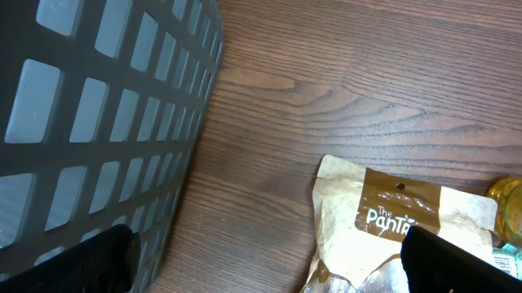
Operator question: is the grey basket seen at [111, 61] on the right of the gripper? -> No
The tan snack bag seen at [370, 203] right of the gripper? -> Yes
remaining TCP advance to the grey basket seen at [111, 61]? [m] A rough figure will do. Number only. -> 0.05
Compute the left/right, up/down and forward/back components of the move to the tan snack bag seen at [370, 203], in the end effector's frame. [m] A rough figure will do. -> right by 0.10 / down by 0.08 / forward by 0.12
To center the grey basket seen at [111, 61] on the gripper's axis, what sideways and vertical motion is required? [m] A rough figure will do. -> left by 0.06 / up by 0.06
